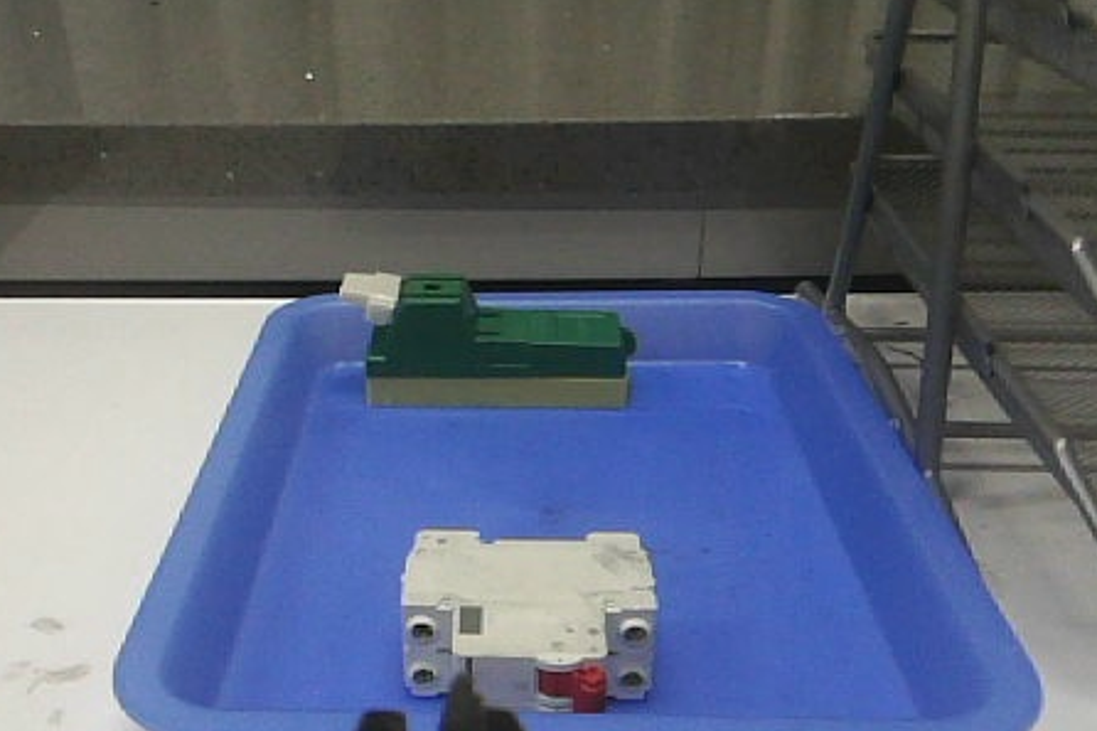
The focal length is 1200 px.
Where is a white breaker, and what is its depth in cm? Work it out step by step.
Position in the image: (547, 619)
Opposite edges: (403, 618), (654, 622)
Apparent size = √((654 - 403)² + (622 - 618)²) = 251 px
True size ≈ 7.4 cm
Distance = focal length · true size / apparent size = 1200 · 7.4 / 251 = 35.4 cm
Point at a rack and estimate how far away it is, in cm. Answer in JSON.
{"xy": [1056, 220], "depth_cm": 36.8}
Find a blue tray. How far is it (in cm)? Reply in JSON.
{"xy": [837, 638], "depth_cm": 39.7}
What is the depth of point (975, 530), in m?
0.456
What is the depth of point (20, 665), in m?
0.396
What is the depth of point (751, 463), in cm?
49.8
